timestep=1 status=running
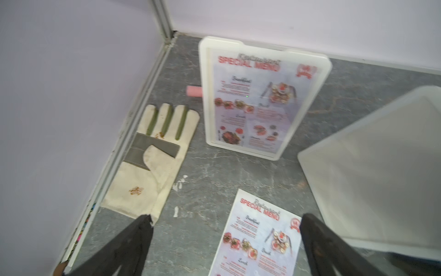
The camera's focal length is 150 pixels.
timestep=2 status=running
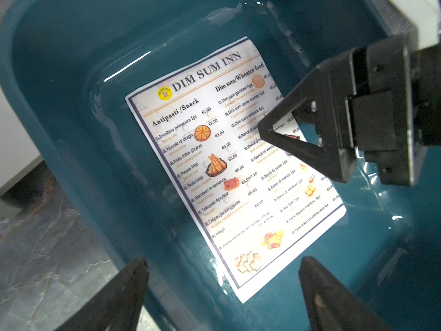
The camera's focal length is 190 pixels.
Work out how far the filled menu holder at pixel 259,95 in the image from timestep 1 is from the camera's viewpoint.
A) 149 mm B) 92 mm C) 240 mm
C)
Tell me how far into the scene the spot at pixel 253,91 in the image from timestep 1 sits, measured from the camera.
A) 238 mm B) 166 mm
A)
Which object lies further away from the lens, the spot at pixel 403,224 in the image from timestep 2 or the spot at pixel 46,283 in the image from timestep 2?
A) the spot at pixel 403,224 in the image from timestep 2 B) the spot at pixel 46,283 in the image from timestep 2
A)
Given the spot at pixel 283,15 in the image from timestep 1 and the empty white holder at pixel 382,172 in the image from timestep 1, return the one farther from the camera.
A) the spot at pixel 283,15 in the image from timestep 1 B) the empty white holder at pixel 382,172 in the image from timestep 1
A)
